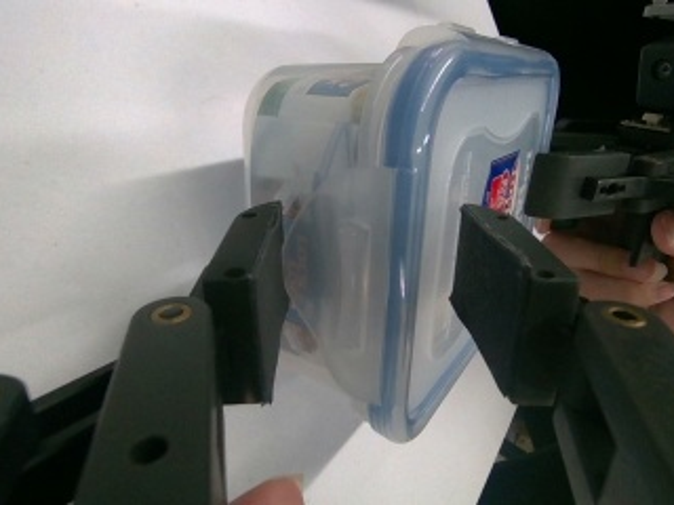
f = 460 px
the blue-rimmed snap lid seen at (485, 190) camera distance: 0.134 metres
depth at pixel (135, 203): 0.118 metres
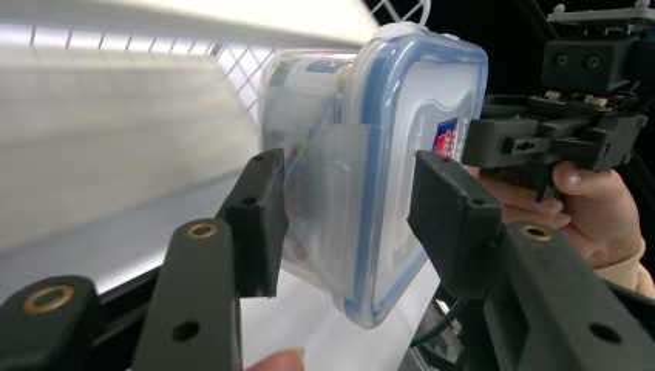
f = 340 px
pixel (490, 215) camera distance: 0.076 metres
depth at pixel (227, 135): 0.380 metres
